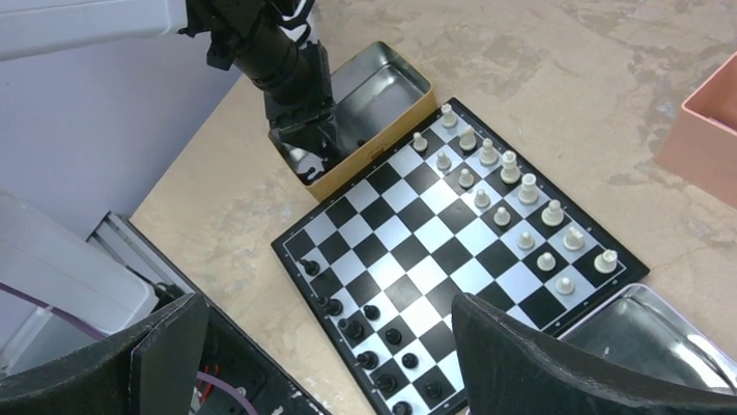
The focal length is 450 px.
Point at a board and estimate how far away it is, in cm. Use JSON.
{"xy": [405, 246], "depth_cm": 49.2}
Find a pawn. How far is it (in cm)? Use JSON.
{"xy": [420, 142], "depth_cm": 52.1}
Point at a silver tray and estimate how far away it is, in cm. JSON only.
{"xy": [633, 331], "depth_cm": 40.0}
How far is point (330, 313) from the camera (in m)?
0.493
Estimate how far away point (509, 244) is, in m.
0.452
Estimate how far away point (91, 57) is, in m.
0.565
